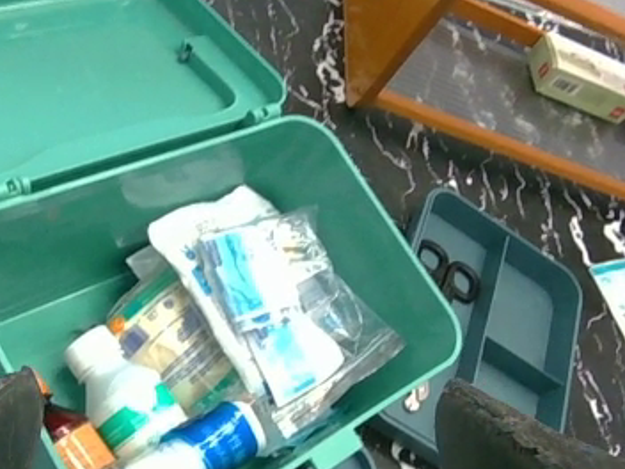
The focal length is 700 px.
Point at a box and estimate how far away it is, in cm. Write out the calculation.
Location: (577, 77)
Edge pixels: (571, 105), (595, 52)
Span in pixels = sqrt((595 - 571)^2 + (105 - 52)^2) = 58 px
True span: about 6.0 cm
Depth = focal length * true span / span in pixels = 700 * 6.0 / 58 = 72.4 cm
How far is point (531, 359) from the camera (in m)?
0.548
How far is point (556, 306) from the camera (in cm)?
58.0
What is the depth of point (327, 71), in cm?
59.6
